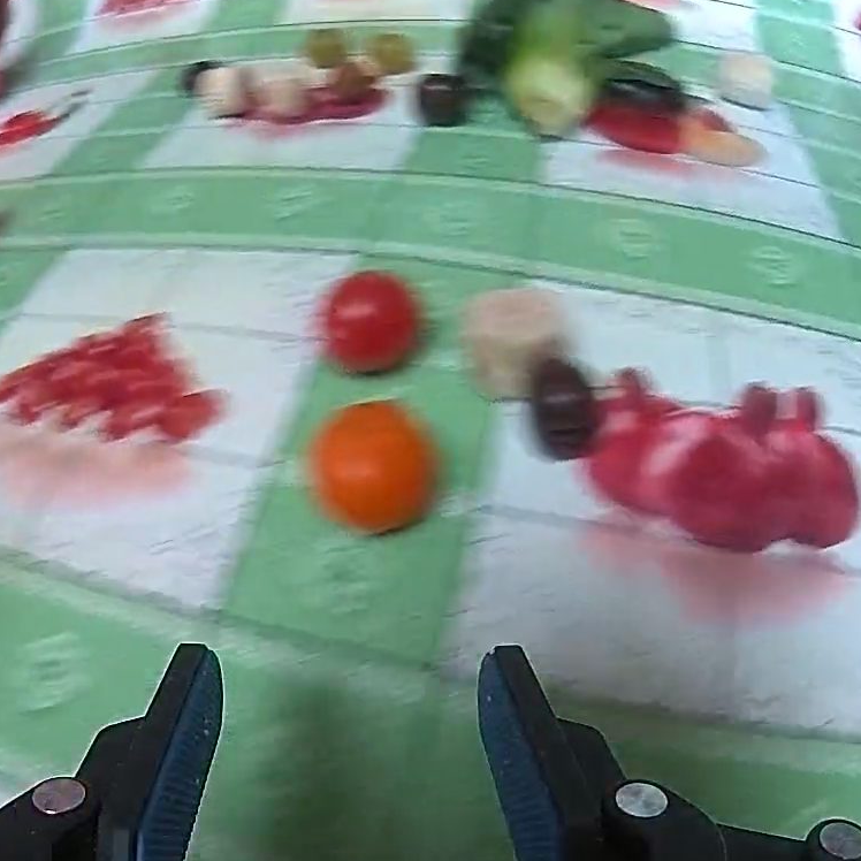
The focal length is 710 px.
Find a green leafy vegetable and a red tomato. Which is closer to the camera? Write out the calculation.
Green leafy vegetable: at (550, 40), depth ≈ 26.7 cm
Red tomato: at (368, 322), depth ≈ 19.2 cm
Comparison: 19.2 < 26.7
Answer: red tomato
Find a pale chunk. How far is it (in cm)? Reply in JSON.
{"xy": [510, 340], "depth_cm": 18.2}
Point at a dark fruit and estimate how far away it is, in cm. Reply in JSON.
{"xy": [562, 409], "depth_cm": 17.2}
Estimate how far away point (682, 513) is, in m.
0.170
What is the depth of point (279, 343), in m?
0.224
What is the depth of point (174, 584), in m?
0.180
